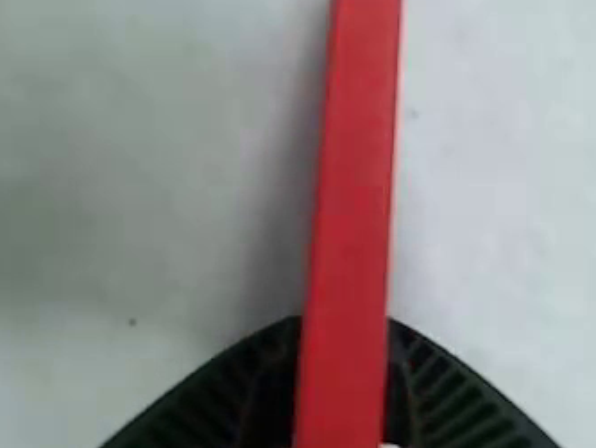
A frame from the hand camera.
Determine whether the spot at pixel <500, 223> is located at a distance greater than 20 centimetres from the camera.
no
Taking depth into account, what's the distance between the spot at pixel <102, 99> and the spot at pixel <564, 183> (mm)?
About 67 millimetres.
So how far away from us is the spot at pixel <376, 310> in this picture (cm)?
That's 10.8 centimetres.
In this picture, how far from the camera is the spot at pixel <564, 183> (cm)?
Approximately 11.4 centimetres.
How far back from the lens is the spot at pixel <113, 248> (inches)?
Approximately 5.0 inches.
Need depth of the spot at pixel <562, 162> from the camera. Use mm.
It's roughly 113 millimetres from the lens.
